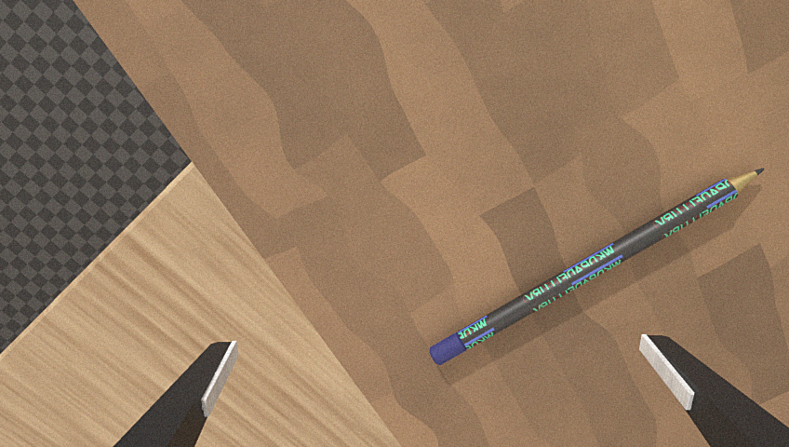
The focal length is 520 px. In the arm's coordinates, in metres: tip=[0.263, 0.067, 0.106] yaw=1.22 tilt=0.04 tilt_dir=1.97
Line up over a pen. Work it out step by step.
Pen: pixel (592, 266)
Spot straight below the gripper: (419, 251)
Gap right in the image ≈ 0.066 m
Gap up in the image ≈ -0.005 m
Image right, in the arm's axes = (cos(yaw), sin(yaw)) = (cos(1.22), sin(1.22)) = (0.344, 0.939)
Image up, in the arm's axes = (-sin(yaw), cos(yaw)) = (-0.939, 0.344)
Move = gap right * image right + gap up * image up = 0.066 * (0.344, 0.939) + (-0.005) * (-0.939, 0.344) = (0.027, 0.060) m
Goal = tip + move = (0.263, 0.067) + (0.027, 0.060) = (0.290, 0.127) m
Length of the move = sqrt(0.027^2 + 0.060^2) = 0.066 m
Lined up to begin with (within 0.02 m)? 0.066 >= 0.02, so no
